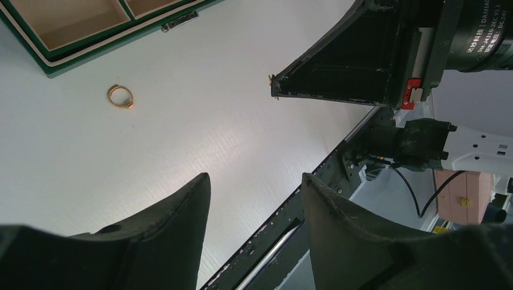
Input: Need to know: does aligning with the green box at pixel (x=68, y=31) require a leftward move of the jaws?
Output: Yep
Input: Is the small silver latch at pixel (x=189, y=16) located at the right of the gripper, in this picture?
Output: Nope
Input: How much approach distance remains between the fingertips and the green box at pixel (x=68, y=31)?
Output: 4.6 in.
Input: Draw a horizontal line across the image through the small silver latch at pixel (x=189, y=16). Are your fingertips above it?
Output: Nope.
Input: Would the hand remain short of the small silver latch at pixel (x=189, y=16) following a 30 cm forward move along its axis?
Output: Nope
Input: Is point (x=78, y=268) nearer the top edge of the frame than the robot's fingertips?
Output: Nope.
